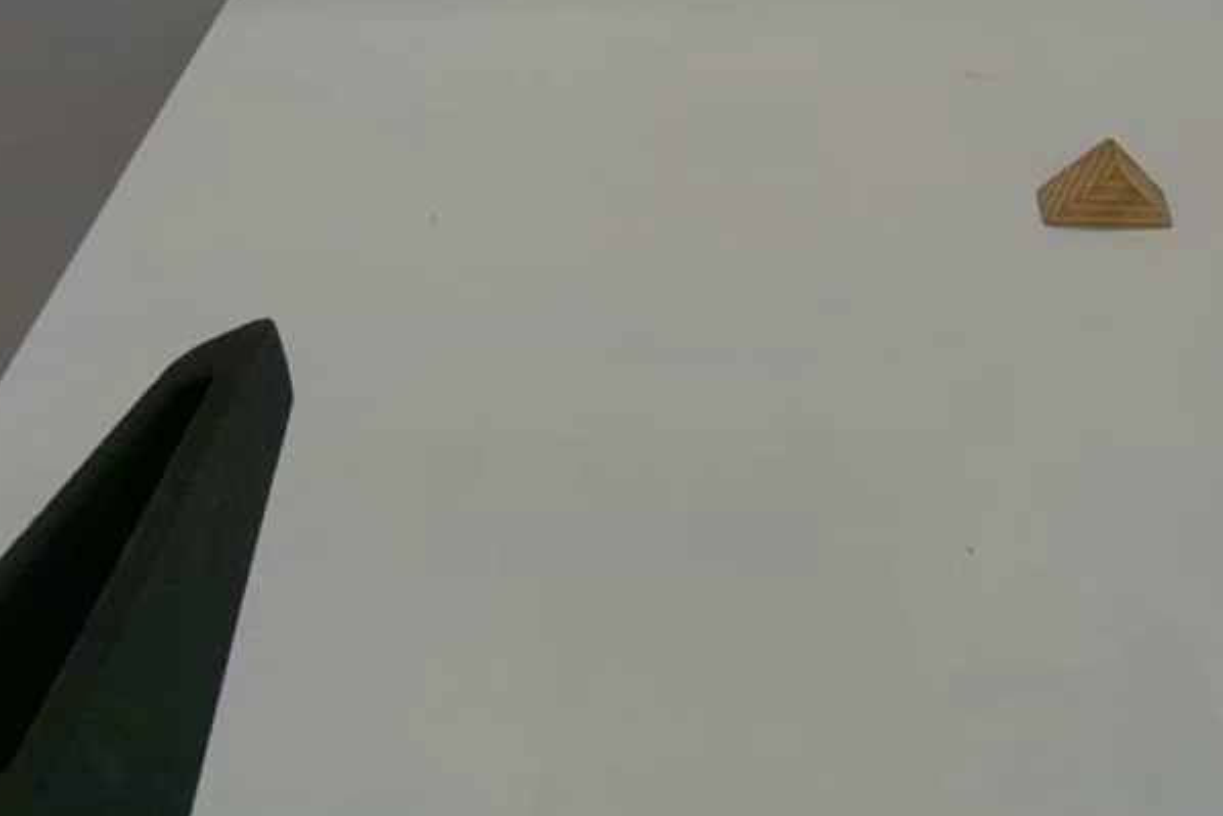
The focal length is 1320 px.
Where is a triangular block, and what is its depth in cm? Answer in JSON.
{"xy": [1107, 191], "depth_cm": 49.3}
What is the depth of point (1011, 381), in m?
0.43
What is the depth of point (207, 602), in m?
0.10
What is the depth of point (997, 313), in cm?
45.8
